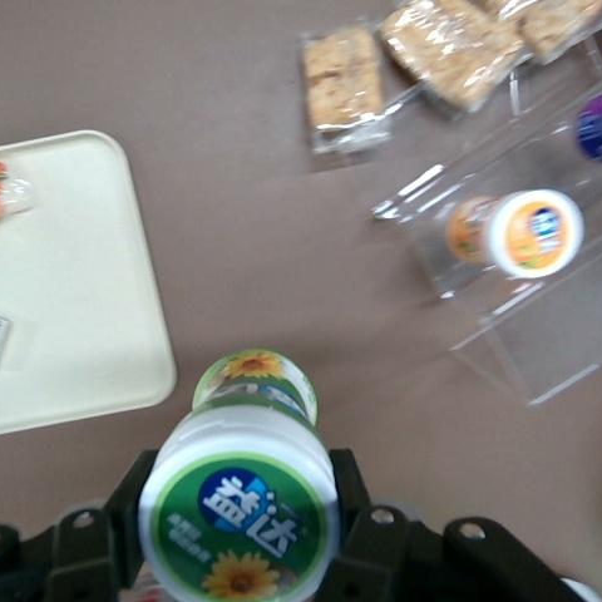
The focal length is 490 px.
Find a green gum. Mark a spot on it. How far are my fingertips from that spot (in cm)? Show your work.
Where the fingertips would meet: pixel (249, 467), depth: about 15.5 cm
Green gum: pixel (241, 509), depth: about 12.1 cm
Ahead = object depth - fingertip depth = 12.1 - 15.5 = -3.4 cm
Right of the fingertips: about 0.0 cm
Down from the fingertips: about -0.1 cm
Total distance = sqrt(ahead^2 + right^2 + down^2) = sqrt((-3.4)^2 + 0.0^2 + (-0.1)^2) = 3.4 cm
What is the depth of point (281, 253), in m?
0.467
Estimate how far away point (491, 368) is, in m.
0.491
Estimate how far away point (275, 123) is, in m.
0.447
